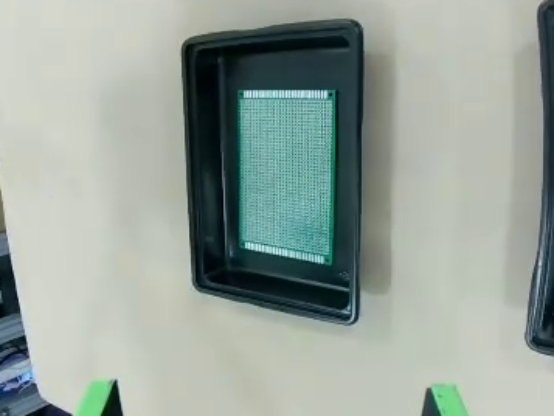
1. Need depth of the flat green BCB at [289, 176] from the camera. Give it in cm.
38.7 cm
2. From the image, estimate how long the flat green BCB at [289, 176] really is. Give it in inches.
4.7 in
